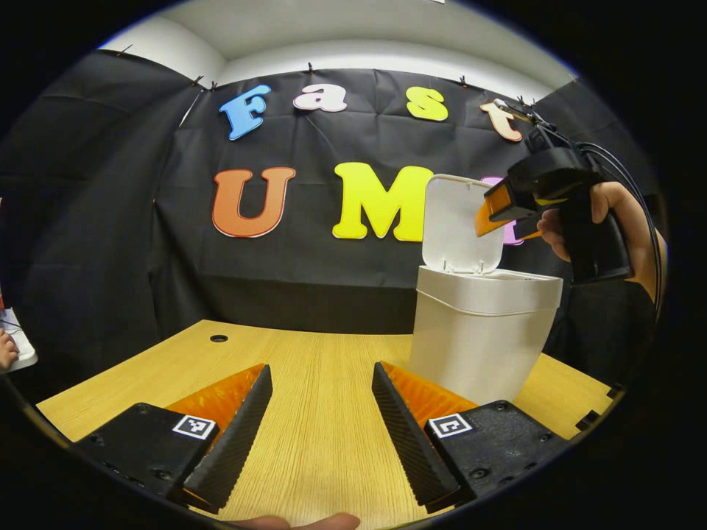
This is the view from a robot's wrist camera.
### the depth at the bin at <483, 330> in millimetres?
About 222mm

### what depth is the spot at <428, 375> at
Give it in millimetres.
About 294mm

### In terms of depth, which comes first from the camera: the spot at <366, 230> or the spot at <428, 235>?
The spot at <428, 235>

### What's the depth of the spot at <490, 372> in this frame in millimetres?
About 225mm

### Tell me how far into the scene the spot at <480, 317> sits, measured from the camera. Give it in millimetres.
About 223mm

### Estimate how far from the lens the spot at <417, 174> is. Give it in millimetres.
About 725mm

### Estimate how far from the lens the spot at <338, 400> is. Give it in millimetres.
About 334mm

